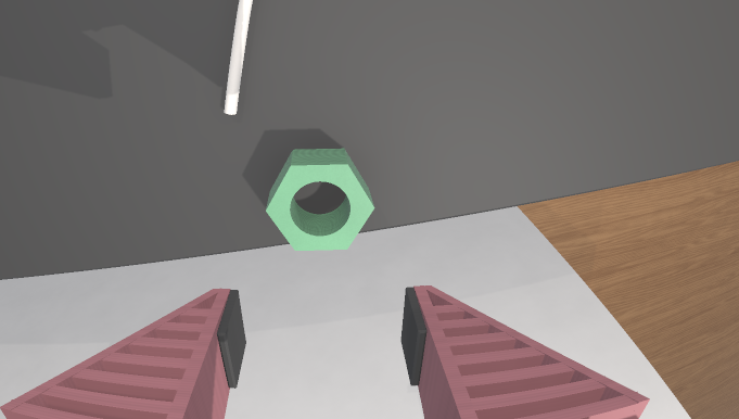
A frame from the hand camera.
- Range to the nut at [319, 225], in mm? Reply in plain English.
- Somewhere near 191 mm.
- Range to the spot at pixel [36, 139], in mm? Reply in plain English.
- Somewhere near 166 mm.
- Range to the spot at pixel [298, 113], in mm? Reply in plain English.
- Somewhere near 179 mm.
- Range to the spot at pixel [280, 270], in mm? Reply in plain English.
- Somewhere near 675 mm.
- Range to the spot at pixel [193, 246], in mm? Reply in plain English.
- Somewhere near 200 mm.
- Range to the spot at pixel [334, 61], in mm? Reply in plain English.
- Somewhere near 171 mm.
